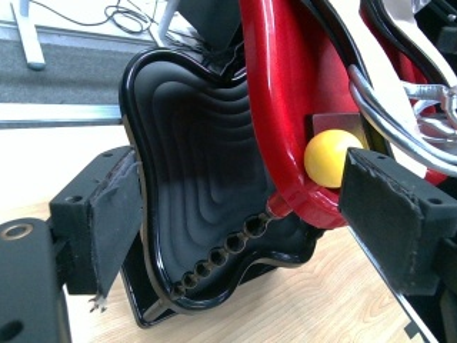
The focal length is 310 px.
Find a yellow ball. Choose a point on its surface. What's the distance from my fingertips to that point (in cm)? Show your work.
Where the fingertips would meet: pixel (249, 177), depth ≈ 11.2 cm
Yellow ball: pixel (327, 146), depth ≈ 16.4 cm
Forward = object depth − fingertip depth = 16.4 − 11.2 = 5.2 cm
Right of the fingertips ≈ 4.6 cm
Down from the fingertips ≈ -1.5 cm
Straight-line distance = √(forward² + right² + down²) = √(5.2² + 4.6² + (-1.5)²) = 7.1 cm
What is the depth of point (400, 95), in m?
0.19
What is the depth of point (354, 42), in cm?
17.9
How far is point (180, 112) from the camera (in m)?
0.37
